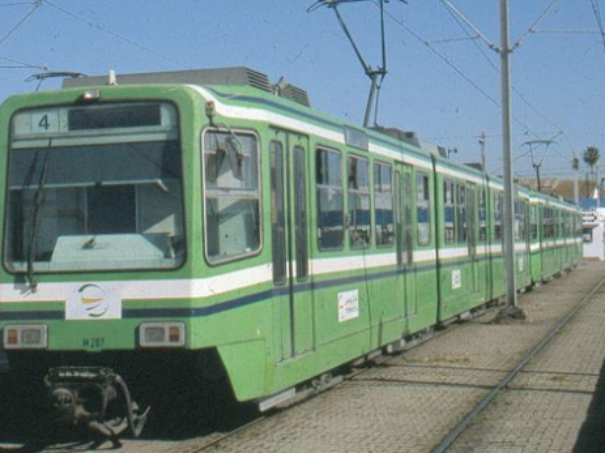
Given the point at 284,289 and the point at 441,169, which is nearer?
the point at 284,289

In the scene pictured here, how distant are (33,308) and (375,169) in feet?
17.7

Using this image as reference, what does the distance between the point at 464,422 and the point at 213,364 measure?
2682 millimetres

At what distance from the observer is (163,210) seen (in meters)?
8.79

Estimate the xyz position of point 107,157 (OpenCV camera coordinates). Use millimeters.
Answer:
(-1579, -562, 8944)

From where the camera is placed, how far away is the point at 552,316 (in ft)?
76.4

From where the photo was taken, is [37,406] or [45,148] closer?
[45,148]

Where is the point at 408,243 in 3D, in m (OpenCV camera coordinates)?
(1.44, 0.23, 15.05)

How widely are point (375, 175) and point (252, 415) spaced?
3.75 metres

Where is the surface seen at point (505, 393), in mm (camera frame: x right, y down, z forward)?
(2241, 1851, 12253)

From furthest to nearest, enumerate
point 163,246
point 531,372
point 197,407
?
point 531,372, point 197,407, point 163,246

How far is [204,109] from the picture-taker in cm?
886

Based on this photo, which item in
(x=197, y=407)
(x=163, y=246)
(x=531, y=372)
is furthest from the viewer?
(x=531, y=372)

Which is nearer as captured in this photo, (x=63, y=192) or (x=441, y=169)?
(x=63, y=192)

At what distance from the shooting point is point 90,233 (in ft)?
29.5

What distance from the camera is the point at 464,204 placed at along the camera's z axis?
20019mm

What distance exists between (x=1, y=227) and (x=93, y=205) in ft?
2.98

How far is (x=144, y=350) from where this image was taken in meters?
8.80

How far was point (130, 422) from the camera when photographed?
900 cm

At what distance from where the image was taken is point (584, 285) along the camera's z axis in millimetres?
36795

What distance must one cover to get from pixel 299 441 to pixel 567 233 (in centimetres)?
3549

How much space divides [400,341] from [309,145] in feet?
17.5

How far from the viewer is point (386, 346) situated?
48.1 ft
